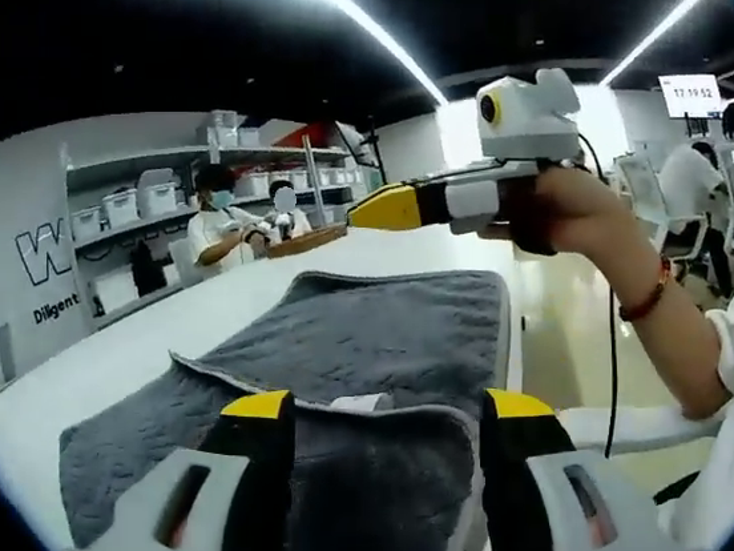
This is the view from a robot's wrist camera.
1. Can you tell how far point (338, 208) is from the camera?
414.0 cm
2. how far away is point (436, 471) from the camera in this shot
10.5 cm
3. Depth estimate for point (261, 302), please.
51.8 cm
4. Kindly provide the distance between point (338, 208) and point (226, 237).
282.9 cm
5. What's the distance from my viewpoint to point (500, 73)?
348.5 cm
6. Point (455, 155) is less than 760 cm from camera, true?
yes
